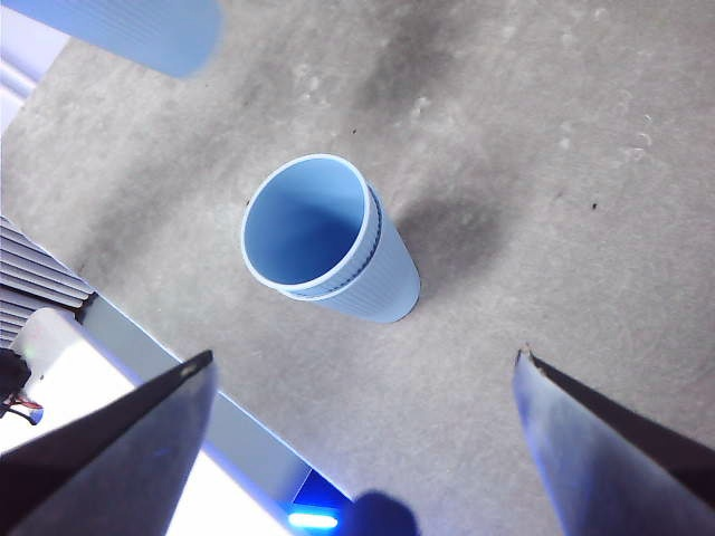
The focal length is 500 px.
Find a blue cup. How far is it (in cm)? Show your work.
Position in the image: (321, 242)
Opposite edges: (248, 209), (408, 253)
Apparent span = √((408 - 248)² + (253 - 209)²) = 166 px
Real span ≈ 10.6 cm
Depth = focal length · real span / apparent span = 500 · 10.6 / 166 = 31.9 cm
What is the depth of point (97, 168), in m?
0.598
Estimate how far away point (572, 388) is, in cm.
10.9
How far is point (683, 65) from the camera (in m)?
0.351
